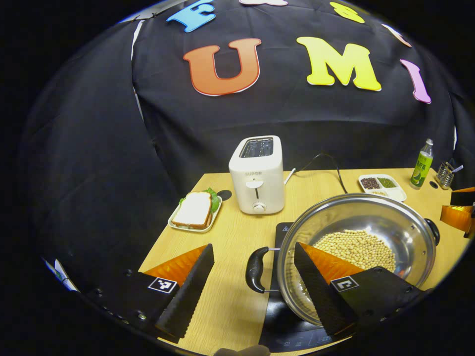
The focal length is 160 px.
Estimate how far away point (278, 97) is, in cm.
47.2
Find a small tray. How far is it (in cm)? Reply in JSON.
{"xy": [181, 228], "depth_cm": 34.0}
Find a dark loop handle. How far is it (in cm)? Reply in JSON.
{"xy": [254, 263], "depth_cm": 16.4}
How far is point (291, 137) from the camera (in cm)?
55.5
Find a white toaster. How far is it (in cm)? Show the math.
Pixel: (256, 171)
Edge pixels: (231, 176), (282, 173)
Span in the image = √((282 − 231)² + (176 − 173)²) = 51 px
True span ≈ 10.4 cm
Depth = focal length × true span / span in the image = 160 × 10.4 / 51 = 32.6 cm
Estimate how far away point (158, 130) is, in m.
0.520
